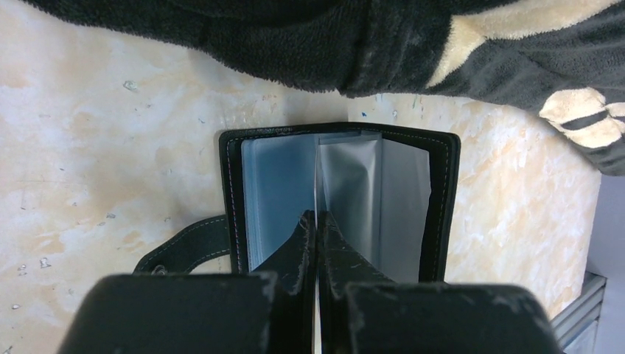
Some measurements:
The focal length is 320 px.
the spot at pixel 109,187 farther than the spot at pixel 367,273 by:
5.0 cm
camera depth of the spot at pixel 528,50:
15.2 cm
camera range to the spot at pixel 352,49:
10.9 cm
